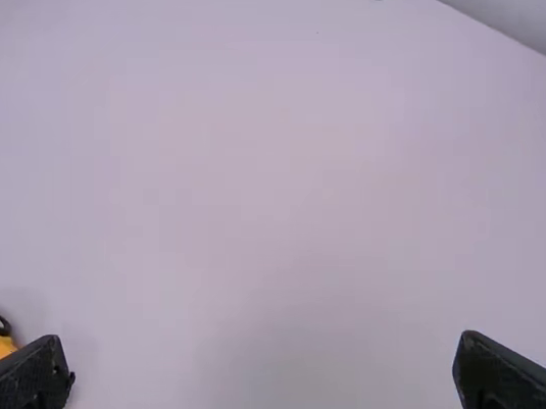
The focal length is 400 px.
<question>Estimate, in the real 3D scene, the distance from the spot at <287, 132> to the spot at <44, 322>.
[A] 45.0 cm
[B] 21.7 cm</question>
<answer>B</answer>
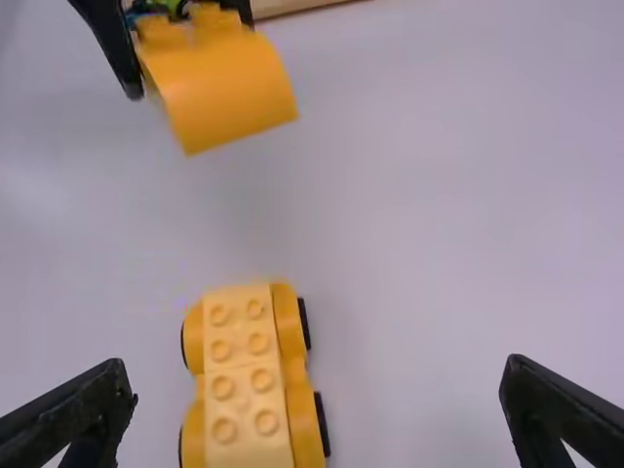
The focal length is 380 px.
<question>Estimate, in the real 3D scene, the distance from the spot at <459, 419> to the spot at <479, 178>.
[A] 10.7 cm
[B] 23.3 cm
[C] 15.8 cm</question>
<answer>C</answer>
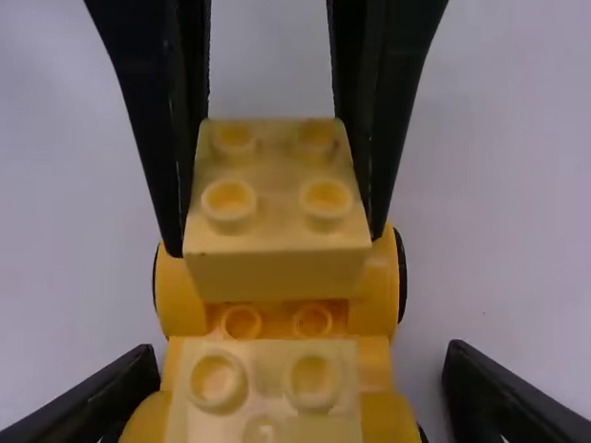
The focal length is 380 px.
<question>Estimate, in the real 3D scene, the distance from the spot at <67, 207> to the spot at <519, 354>.
[A] 15.3 cm
[B] 27.2 cm</question>
<answer>A</answer>
